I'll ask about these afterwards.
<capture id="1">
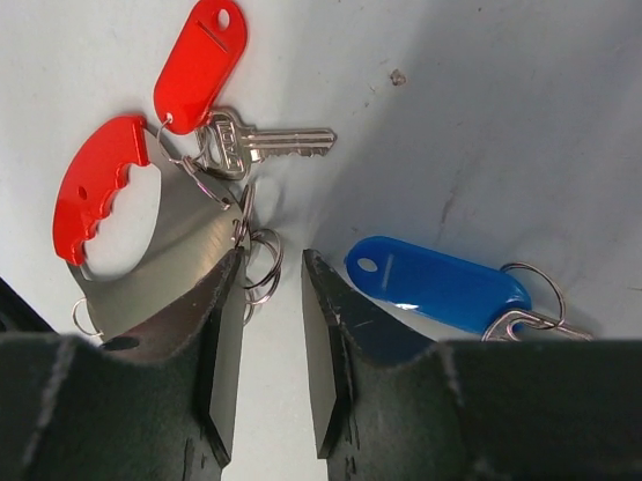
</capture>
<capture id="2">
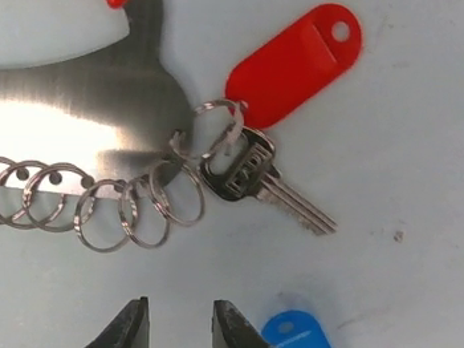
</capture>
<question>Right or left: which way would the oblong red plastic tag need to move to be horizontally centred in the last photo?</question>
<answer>Left.</answer>
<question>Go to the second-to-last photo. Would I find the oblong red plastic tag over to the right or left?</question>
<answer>Left.</answer>
